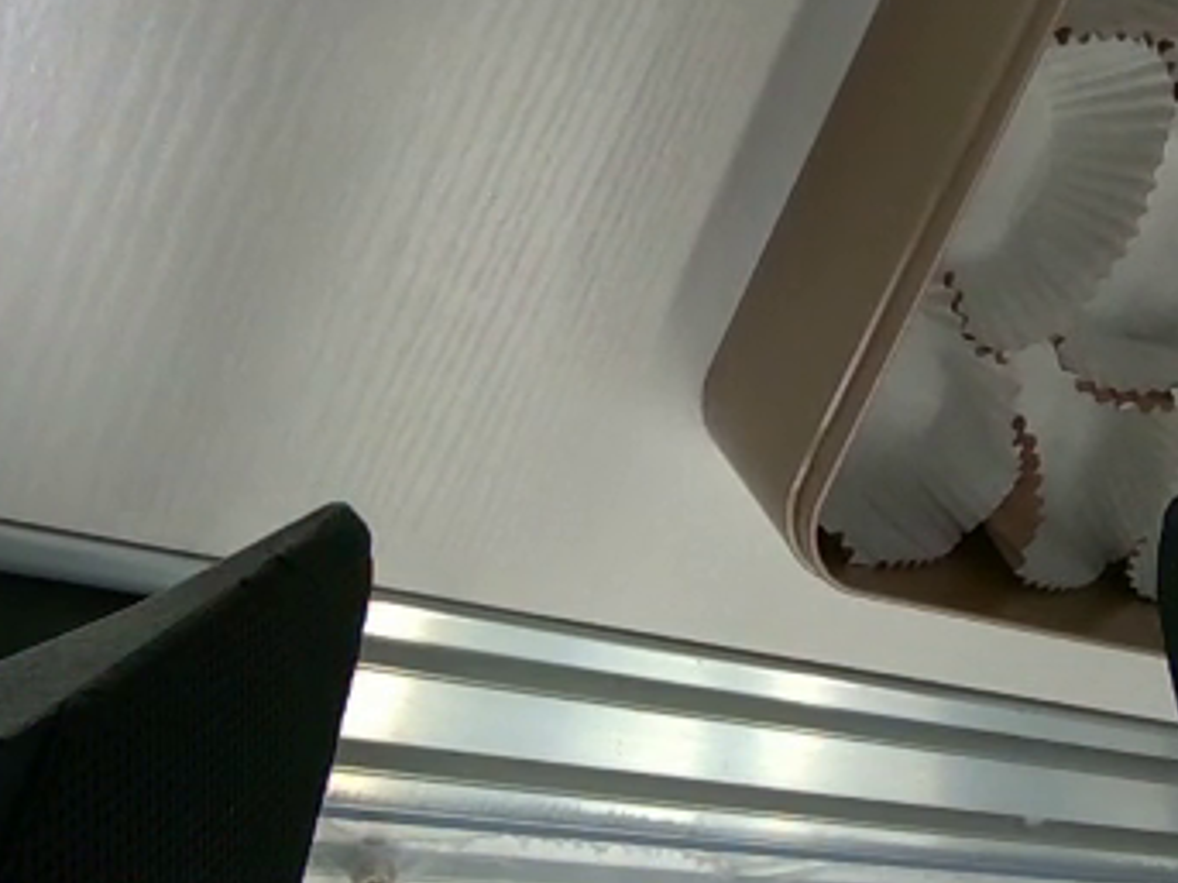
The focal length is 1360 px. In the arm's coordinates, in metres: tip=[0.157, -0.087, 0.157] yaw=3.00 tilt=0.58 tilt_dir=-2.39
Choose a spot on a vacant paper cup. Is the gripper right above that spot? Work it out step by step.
Vacant paper cup: at (1056, 207)
Spot straight below the gripper: (479, 156)
Gap right in the picture: about 0.129 m
Gap up in the picture: about -0.024 m
Picture right, in the arm's axes = (cos(yaw), sin(yaw)) = (cos(3.00), sin(3.00)) = (-0.990, 0.141)
Picture up, in the arm's axes = (-sin(yaw), cos(yaw)) = (-0.141, -0.990)
Move = gap right * picture right + gap up * picture up = 0.129 * (-0.990, 0.141) + (-0.024) * (-0.141, -0.990) = (-0.124, 0.042) m
Goal = tip + move = (0.157, -0.087) + (-0.124, 0.042) = (0.033, -0.045) m
Length of the move = sqrt((-0.124)^2 + 0.042^2) = 0.131 m
Lined up (within 0.02 m)? 0.131 >= 0.02, so no
